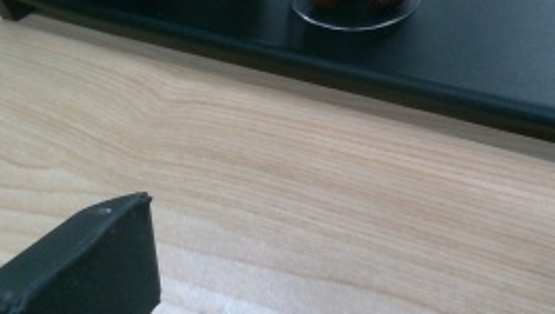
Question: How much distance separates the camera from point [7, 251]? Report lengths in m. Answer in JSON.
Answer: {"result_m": 0.153}

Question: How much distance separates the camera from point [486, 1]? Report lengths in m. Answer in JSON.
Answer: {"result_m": 0.209}

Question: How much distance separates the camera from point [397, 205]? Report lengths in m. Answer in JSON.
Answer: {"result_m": 0.143}

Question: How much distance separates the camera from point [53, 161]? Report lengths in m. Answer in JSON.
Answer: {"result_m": 0.180}

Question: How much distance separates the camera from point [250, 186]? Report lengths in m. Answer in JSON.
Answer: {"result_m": 0.158}

